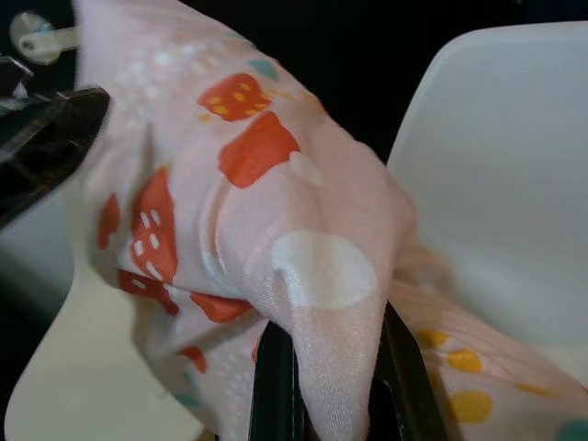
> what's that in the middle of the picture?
a patterned piece of cloth
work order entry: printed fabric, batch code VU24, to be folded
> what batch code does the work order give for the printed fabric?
VU24
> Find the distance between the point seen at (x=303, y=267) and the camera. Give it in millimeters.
66 millimeters
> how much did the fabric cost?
i can't tell the price of the fabric from a photo.
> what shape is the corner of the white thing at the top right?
its upper left corner is rounded.
